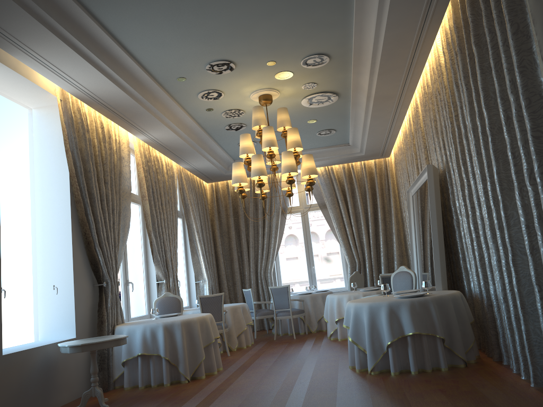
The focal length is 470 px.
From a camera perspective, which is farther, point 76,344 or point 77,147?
point 77,147

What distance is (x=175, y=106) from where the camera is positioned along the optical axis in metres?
7.87

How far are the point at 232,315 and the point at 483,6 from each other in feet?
22.1

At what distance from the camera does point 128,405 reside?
537 centimetres

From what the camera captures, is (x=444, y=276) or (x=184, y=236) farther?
(x=184, y=236)

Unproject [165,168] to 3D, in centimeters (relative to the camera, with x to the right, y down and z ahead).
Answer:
(-228, -75, 1009)

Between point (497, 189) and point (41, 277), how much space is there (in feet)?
19.0

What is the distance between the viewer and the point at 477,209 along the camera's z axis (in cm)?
559

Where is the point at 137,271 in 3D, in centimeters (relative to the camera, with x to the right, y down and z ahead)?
(-262, 133, 921)

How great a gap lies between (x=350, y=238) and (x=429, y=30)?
693 centimetres

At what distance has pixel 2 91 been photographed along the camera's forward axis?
244 inches

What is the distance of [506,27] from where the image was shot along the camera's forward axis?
164 inches

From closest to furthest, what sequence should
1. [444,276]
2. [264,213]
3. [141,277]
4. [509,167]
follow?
[509,167]
[444,276]
[141,277]
[264,213]

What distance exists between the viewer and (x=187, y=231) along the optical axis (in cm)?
1114

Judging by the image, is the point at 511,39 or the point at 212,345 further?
the point at 212,345

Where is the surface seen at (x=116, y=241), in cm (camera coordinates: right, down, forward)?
(-240, 59, 728)

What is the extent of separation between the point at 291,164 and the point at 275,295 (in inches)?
153

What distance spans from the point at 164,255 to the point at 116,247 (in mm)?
2012

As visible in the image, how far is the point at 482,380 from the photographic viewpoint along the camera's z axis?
15.6 feet

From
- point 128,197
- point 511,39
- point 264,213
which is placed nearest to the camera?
point 511,39

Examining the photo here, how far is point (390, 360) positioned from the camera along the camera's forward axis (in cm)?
548

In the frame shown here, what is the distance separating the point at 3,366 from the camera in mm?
4893

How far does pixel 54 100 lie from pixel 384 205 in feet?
27.6
